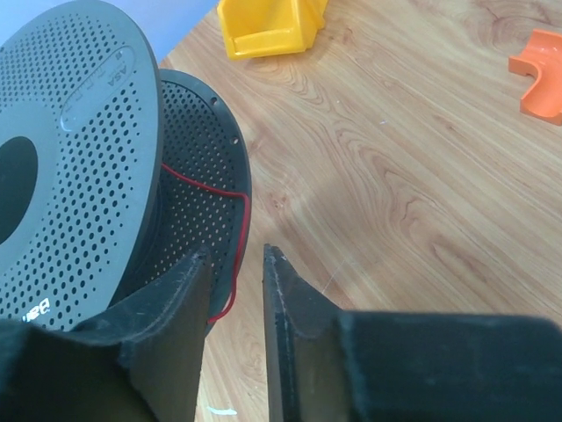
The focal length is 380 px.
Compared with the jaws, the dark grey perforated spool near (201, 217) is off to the left.
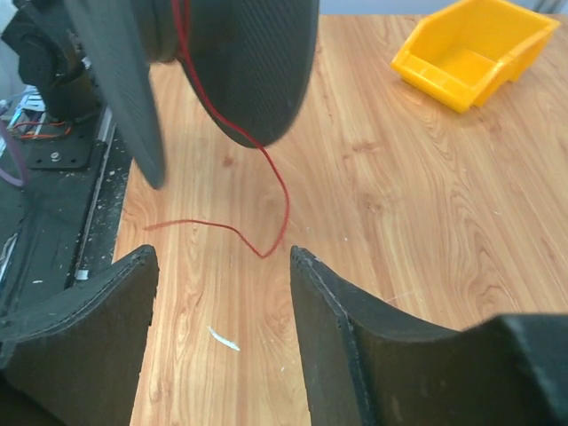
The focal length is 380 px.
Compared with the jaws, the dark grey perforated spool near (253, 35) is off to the right.
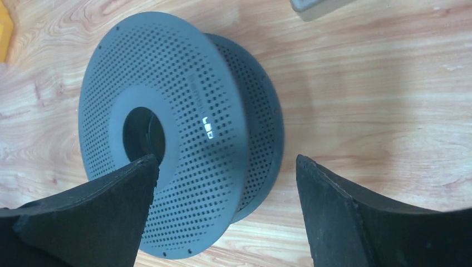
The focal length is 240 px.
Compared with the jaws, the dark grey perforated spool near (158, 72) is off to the left.
